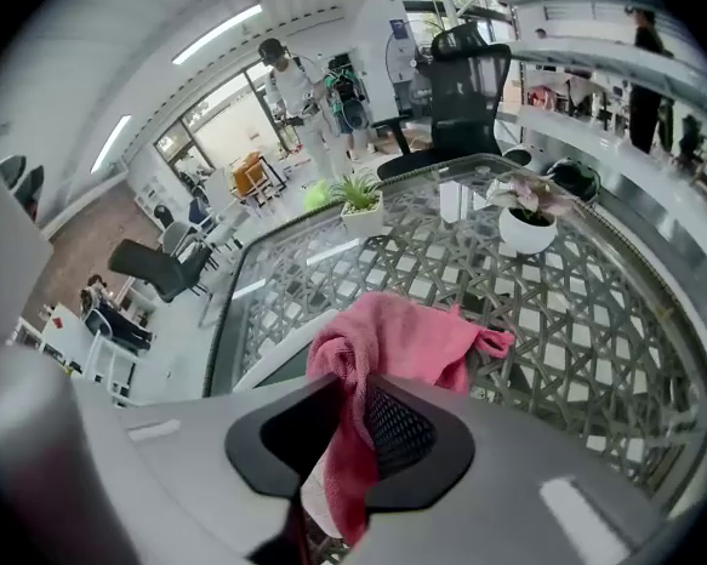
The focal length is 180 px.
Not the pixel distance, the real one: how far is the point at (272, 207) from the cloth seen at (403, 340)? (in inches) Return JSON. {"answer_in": 121.3}
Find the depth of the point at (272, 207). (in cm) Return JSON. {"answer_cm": 262.6}
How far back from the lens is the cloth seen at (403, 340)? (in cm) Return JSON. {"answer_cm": 12.0}
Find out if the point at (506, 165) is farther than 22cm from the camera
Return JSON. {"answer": true}
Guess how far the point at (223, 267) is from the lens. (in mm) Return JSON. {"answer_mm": 1945}
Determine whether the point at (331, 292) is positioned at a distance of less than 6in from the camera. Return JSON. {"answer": false}
